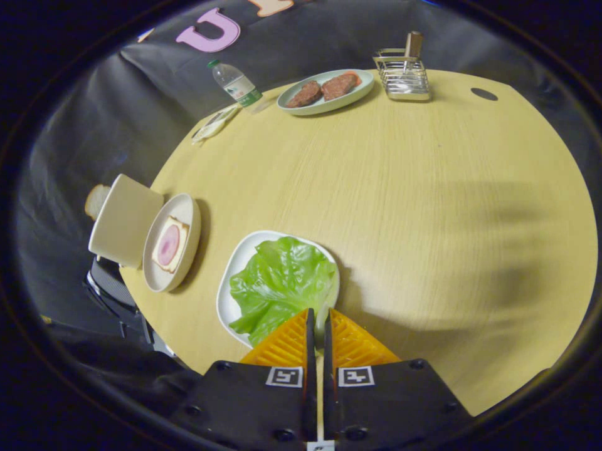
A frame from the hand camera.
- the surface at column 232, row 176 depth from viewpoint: 36 centimetres.
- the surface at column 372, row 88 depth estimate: 29 centimetres.
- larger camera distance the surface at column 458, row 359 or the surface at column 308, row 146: The surface at column 308, row 146.
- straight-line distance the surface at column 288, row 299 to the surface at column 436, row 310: 14 centimetres.
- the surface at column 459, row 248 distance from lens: 16 centimetres.
